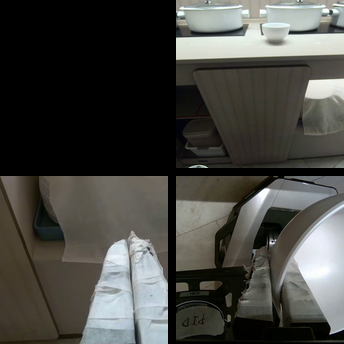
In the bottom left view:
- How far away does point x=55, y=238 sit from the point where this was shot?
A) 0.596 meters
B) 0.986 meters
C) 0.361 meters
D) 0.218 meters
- A) 0.596 meters
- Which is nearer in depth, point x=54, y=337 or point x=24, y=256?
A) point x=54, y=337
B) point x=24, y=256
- B) point x=24, y=256
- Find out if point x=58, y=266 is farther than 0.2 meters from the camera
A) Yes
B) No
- A) Yes
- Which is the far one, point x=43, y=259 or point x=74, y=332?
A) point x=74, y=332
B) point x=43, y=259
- A) point x=74, y=332
